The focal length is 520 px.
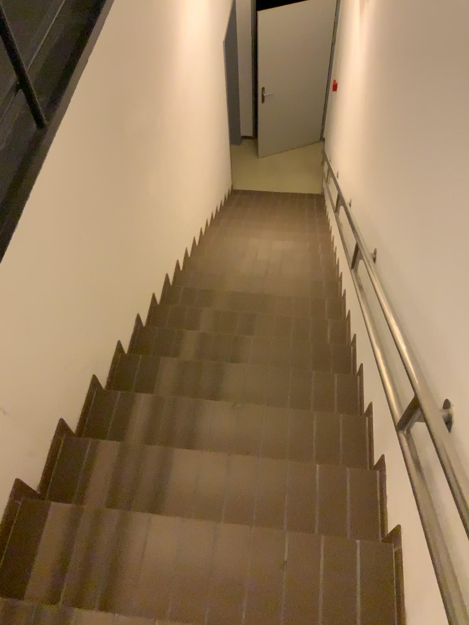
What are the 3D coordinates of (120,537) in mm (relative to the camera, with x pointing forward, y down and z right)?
(1578, 698, -343)

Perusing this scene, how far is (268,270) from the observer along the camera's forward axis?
154 inches

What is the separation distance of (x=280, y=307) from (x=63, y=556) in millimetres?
2041

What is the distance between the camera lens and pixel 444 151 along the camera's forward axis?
1390mm

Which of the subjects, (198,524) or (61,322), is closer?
(198,524)

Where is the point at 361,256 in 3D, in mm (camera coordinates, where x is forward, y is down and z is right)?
(2568, -245, 630)

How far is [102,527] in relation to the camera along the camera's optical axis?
1597 millimetres

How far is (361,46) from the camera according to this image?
11.0ft

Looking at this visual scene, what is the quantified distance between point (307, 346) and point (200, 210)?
2.23 m

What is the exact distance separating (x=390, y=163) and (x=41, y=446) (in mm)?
1704

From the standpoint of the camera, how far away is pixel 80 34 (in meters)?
1.96

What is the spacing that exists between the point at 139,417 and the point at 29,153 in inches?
44.0

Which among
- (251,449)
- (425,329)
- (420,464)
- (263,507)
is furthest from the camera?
(251,449)

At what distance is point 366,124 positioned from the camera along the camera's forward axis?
2.97m

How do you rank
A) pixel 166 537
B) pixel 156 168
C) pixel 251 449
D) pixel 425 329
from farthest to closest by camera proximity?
pixel 156 168 > pixel 251 449 > pixel 166 537 > pixel 425 329

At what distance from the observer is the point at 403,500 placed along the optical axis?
57.6 inches

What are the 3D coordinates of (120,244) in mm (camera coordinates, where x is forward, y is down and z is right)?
(2512, -298, -547)

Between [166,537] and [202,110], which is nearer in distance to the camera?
[166,537]

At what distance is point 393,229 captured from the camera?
1934mm

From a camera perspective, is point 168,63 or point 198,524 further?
point 168,63

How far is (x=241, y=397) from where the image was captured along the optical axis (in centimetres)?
235

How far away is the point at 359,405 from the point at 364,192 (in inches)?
47.9

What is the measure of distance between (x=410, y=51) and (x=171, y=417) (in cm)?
168
